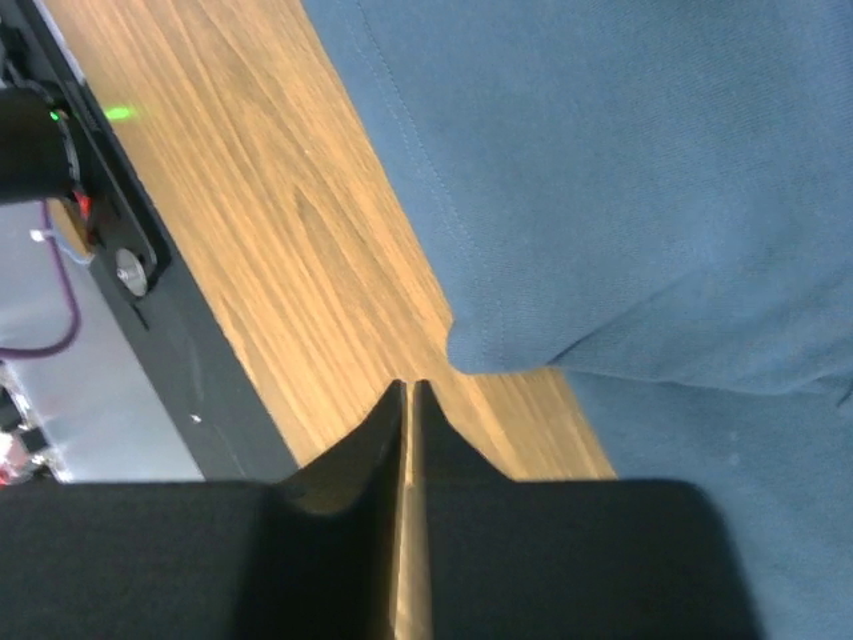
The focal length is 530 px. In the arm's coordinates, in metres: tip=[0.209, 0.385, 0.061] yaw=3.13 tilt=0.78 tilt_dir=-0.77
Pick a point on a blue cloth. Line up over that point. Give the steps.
Blue cloth: at (617, 172)
Going straight down, the gripper lands at: (485, 343)
Offset right in the image ≈ 0.039 m
Offset up in the image ≈ 0.058 m
Image right, in the arm's axes = (cos(yaw), sin(yaw)) = (cos(3.13), sin(3.13)) = (-1.000, 0.012)
Image up, in the arm's axes = (-sin(yaw), cos(yaw)) = (-0.012, -1.000)
Move = offset right * image right + offset up * image up = 0.039 * (-1.000, 0.012) + 0.058 * (-0.012, -1.000) = (-0.040, -0.058) m
Goal = tip + move = (0.209, 0.385) + (-0.040, -0.058) = (0.169, 0.327) m
Distance to move = sqrt((-0.040)^2 + (-0.058)^2) = 0.070 m
Lined up to begin with (within 0.02 m)? 0.070 >= 0.02, so no
